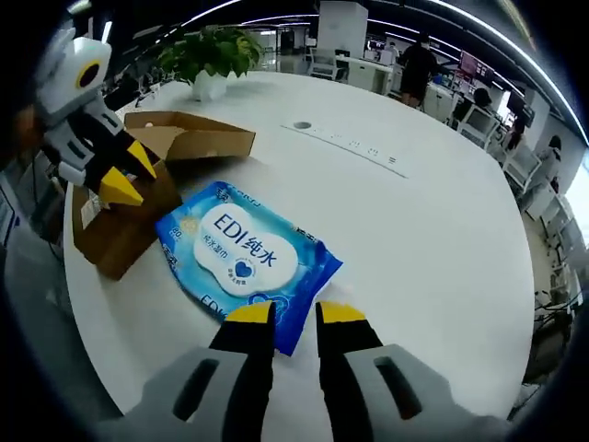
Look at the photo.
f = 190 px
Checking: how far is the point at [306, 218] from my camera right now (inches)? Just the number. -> 9.6
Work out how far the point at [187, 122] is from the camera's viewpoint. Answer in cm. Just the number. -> 36.4
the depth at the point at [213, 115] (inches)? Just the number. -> 18.3
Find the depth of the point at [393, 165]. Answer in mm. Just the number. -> 329
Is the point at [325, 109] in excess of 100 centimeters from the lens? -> No
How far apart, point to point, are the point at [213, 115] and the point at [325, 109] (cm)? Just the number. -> 32.1
